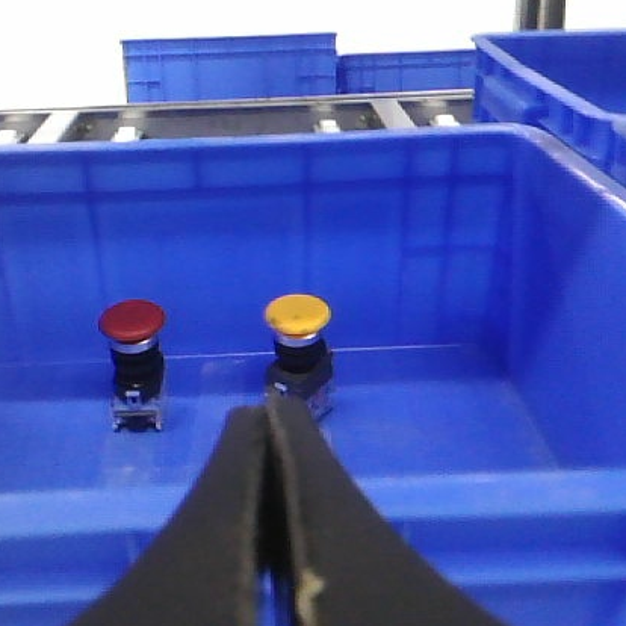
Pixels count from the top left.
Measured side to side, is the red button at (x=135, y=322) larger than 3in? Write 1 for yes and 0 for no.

0

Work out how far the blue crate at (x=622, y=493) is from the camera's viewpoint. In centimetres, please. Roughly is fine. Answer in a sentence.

The depth of the blue crate at (x=622, y=493) is 18cm.

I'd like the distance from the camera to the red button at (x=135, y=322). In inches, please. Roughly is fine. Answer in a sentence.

Seen from the camera, the red button at (x=135, y=322) lies at a depth of 17in.

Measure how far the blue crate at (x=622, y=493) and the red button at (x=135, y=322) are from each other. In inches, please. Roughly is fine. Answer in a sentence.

The Euclidean distance from the blue crate at (x=622, y=493) to the red button at (x=135, y=322) measures 12in.

